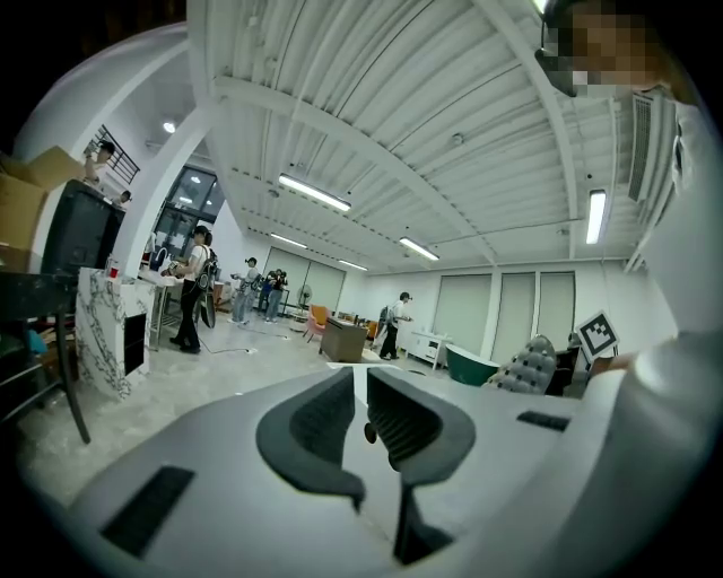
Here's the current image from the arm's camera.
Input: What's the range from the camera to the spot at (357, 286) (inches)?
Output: I'd say 236.2 inches.
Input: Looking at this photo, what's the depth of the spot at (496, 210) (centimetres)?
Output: 206.8 centimetres or so.
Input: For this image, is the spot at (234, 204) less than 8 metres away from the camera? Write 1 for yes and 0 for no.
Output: 1
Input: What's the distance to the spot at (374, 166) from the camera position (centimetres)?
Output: It's roughly 199.4 centimetres from the lens.
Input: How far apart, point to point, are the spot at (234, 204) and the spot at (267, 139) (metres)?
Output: 2.267 metres or so.
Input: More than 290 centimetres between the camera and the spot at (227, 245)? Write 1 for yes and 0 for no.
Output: 1
